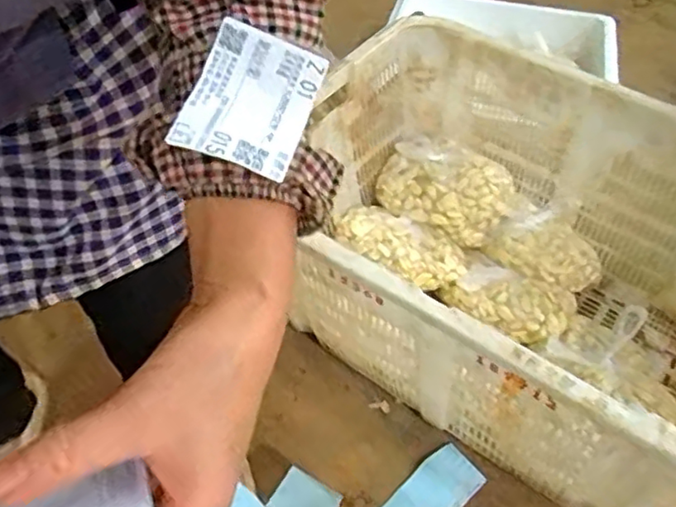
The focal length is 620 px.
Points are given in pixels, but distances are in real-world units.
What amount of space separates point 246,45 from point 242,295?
11.0 centimetres

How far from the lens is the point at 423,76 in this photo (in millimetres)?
1057

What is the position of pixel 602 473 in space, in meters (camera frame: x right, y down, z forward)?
(0.289, 0.239, 0.668)

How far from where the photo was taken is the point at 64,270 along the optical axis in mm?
526

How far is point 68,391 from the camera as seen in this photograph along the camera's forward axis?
3.434ft

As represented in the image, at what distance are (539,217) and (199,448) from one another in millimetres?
913

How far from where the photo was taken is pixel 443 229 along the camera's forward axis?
105.9cm

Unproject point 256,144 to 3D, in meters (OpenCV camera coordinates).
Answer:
(-0.034, -0.047, 0.270)

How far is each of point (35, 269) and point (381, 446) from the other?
57.8cm

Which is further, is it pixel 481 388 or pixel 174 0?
pixel 481 388

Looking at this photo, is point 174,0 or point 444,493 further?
point 444,493

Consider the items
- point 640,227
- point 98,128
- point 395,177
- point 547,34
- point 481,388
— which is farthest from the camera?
point 547,34

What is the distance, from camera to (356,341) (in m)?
0.871

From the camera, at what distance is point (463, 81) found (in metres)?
1.014

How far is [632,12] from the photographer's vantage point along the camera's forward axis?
1.931 m

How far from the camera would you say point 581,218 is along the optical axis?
3.422 feet

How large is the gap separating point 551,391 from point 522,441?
0.199 meters

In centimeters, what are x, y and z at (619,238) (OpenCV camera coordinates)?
(48.1, -2.4, 101.4)

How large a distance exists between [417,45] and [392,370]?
529 mm

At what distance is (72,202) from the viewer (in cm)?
49.1

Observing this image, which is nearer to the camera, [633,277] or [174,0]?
[174,0]

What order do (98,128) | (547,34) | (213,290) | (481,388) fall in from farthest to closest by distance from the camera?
(547,34), (481,388), (98,128), (213,290)

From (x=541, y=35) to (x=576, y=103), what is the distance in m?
0.538
